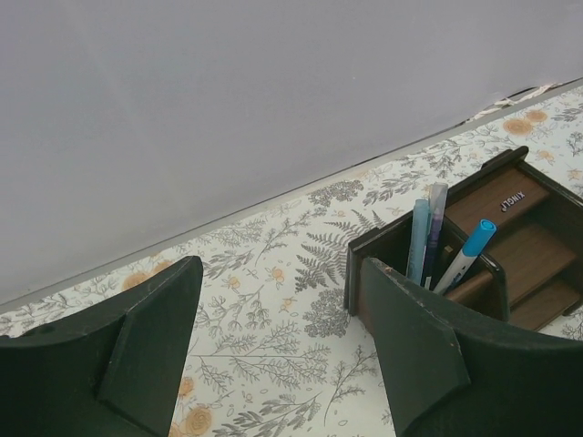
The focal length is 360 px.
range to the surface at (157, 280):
11.2 cm.
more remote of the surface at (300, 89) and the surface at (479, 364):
The surface at (300, 89).
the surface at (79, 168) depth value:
42.6 cm.
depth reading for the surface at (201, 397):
37.9 cm.
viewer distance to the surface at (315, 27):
40.9 cm.
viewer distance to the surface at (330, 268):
45.0 cm.
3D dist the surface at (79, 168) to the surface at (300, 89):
28.9 cm.
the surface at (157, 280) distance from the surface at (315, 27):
39.0 cm.
